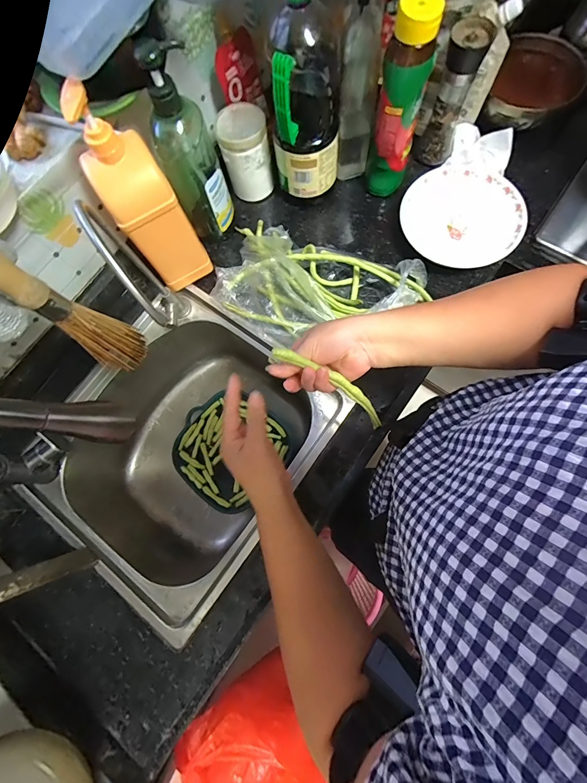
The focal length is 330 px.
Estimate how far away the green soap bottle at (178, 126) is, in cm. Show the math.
Edge pixels: (148, 38), (213, 239)
Actual span: about 31.3 cm
Span in the image = sqrt((213 - 148)^2 + (239 - 38)^2) = 211 px
Distance from the camera = focal length * actual span / span in the image = 330 * 31.3 / 211 = 49.0 cm
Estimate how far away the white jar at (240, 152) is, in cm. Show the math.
Edge pixels: (236, 103), (251, 203)
Actual span: about 18.1 cm
Span in the image = sqrt((251 - 236)^2 + (203 - 103)^2) = 101 px
Distance from the camera = focal length * actual span / span in the image = 330 * 18.1 / 101 = 59.1 cm
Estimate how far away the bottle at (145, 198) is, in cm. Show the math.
Edge pixels: (65, 79), (190, 285)
Actual span: about 35.1 cm
Span in the image = sqrt((190 - 65)^2 + (285 - 79)^2) = 241 px
Distance from the camera = focal length * actual span / span in the image = 330 * 35.1 / 241 = 48.1 cm
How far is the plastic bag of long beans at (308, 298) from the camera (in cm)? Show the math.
Edge pixels: (241, 252), (430, 299)
Actual span: about 32.2 cm
Span in the image = sqrt((430 - 241)^2 + (299 - 252)^2) = 195 px
Distance from the camera = focal length * actual span / span in the image = 330 * 32.2 / 195 = 54.5 cm
